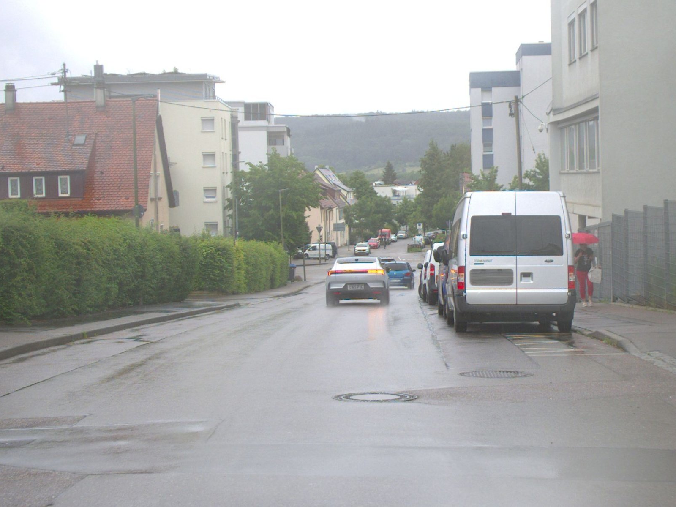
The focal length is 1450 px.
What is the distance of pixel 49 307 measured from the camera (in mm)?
29509

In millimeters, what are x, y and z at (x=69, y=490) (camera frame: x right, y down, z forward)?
(-1652, 1451, 8944)

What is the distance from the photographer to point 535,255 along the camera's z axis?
23.0 m

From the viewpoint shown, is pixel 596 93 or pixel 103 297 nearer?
pixel 103 297

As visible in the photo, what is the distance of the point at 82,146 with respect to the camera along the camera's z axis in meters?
68.5

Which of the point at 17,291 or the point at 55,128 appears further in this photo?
the point at 55,128

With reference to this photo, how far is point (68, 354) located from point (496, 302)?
6722 mm

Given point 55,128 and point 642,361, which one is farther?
point 55,128

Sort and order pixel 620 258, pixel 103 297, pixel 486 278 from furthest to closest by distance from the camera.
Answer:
pixel 620 258
pixel 103 297
pixel 486 278

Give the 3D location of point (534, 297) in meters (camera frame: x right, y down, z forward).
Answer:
(3.13, 0.70, 23.01)

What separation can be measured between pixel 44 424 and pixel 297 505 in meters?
4.88

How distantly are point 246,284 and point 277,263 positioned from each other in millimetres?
9100

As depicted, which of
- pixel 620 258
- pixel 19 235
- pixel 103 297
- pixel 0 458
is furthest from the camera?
pixel 620 258

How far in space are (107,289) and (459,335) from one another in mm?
13940

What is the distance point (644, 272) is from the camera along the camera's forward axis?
33.0 m

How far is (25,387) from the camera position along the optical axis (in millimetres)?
16529

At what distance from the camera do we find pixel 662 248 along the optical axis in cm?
3084

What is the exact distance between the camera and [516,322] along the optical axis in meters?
23.8

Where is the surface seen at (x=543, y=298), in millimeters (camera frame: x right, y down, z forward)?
(3280, 703, 23005)

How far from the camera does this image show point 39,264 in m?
28.4

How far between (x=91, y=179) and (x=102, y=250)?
3329 cm

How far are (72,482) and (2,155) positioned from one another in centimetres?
6181

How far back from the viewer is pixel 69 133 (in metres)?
69.9
